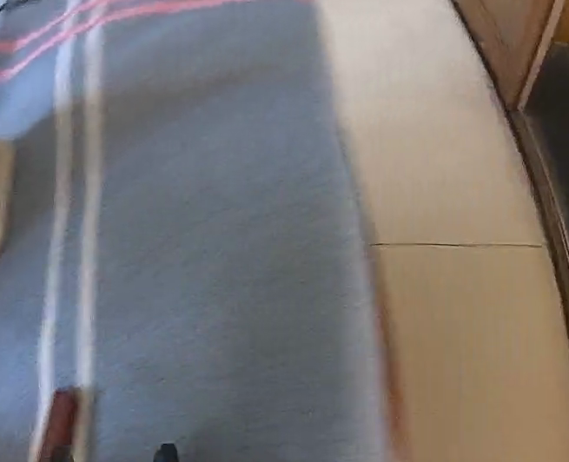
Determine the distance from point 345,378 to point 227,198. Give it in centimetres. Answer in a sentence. It comes to 5.8cm.
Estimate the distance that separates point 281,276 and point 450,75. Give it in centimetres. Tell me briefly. Close to 68.2cm.
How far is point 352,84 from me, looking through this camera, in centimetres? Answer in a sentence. The depth is 71.9cm.
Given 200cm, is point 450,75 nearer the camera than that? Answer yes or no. Yes
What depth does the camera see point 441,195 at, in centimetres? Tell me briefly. Roughly 64.3cm.
